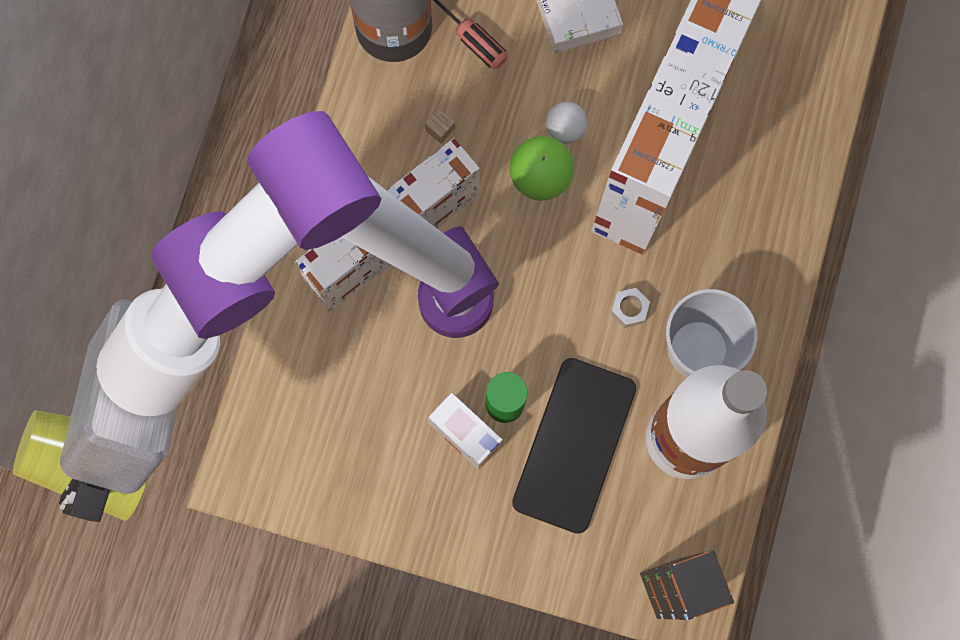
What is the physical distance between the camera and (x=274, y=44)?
7.727 feet

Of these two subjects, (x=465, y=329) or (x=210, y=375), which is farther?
(x=210, y=375)

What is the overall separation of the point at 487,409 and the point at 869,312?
0.828 meters

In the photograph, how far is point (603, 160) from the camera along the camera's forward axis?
142.2cm

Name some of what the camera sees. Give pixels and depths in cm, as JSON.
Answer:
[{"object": "nut", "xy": [635, 297], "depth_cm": 138.2}]

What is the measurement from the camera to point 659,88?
122.4 cm

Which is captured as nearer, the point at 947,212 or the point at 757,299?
the point at 757,299

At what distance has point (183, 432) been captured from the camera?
2232 mm

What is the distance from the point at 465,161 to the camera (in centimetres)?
132.5

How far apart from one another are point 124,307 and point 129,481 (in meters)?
0.121

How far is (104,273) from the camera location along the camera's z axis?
6.624ft

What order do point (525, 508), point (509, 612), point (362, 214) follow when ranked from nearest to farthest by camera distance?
point (362, 214)
point (525, 508)
point (509, 612)

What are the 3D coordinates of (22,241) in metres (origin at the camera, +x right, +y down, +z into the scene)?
(-0.525, -0.090, 1.685)

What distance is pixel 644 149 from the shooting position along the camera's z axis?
3.980 feet

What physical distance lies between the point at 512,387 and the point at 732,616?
0.293m

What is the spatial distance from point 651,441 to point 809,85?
1.290 ft

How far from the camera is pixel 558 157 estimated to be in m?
1.366

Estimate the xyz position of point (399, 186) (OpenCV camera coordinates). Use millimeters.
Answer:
(-72, -120, 1320)
